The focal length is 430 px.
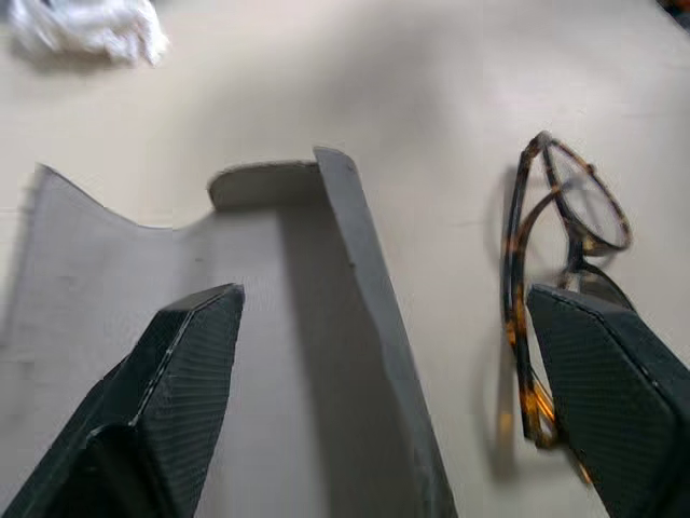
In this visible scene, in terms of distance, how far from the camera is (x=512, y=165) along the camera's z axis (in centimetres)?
18.8

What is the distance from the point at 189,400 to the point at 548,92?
0.223 m

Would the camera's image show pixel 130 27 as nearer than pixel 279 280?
No

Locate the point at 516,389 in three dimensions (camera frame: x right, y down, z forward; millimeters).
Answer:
(55, 41, 134)

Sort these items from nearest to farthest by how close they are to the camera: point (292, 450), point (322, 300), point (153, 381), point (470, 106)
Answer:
point (153, 381) < point (292, 450) < point (322, 300) < point (470, 106)

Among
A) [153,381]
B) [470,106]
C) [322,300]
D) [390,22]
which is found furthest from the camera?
[390,22]

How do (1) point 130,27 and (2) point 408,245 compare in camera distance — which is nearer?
(2) point 408,245

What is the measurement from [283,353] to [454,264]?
0.234ft

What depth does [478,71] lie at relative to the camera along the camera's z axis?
227 mm

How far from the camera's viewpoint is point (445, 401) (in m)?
0.132

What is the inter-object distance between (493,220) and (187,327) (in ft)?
0.444

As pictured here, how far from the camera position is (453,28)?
0.253 metres

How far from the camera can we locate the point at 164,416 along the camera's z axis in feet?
0.205

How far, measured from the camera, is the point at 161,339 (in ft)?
0.224

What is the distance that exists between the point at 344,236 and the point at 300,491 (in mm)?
73

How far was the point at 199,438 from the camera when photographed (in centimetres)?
7.4

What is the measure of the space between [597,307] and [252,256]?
11.7 cm

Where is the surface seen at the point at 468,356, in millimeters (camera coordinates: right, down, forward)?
(41, 32, 140)

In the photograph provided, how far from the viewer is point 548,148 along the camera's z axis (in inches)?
7.57

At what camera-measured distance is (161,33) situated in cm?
25.6

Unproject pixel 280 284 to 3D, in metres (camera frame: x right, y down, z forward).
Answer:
(-0.023, 0.009, 0.155)

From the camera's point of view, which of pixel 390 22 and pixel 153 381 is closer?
pixel 153 381

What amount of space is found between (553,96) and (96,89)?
245mm
